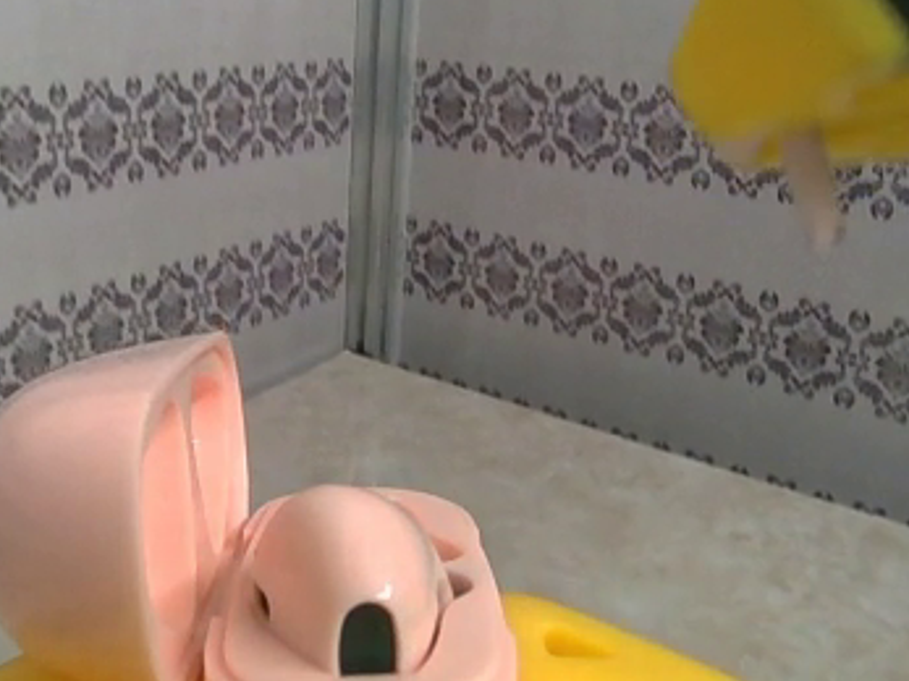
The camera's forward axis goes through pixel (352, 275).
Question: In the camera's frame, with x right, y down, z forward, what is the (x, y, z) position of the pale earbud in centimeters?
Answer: [0.0, 1.9, 6.5]

